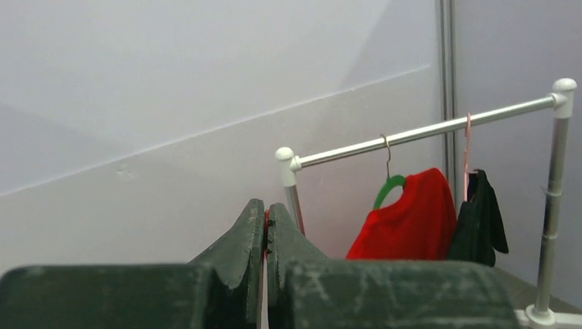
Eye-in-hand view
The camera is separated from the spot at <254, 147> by 0.76 metres.
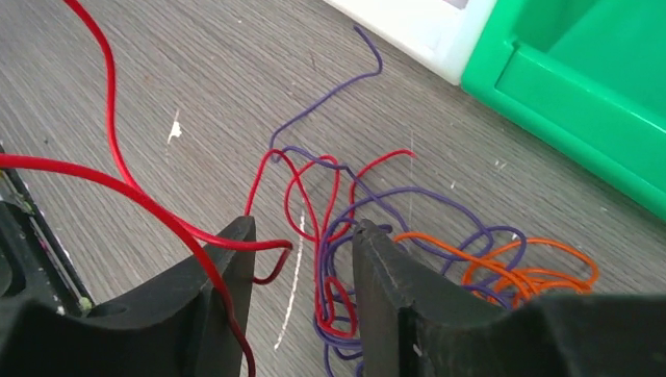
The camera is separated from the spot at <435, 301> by 0.08 metres.
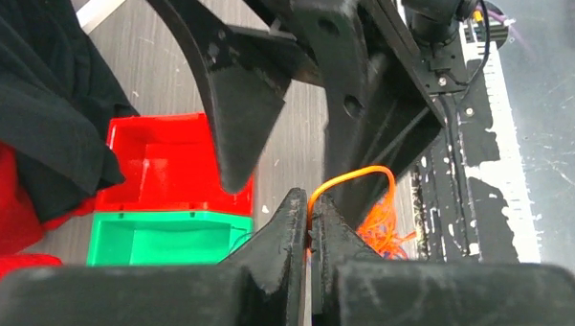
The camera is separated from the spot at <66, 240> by 0.59 metres.
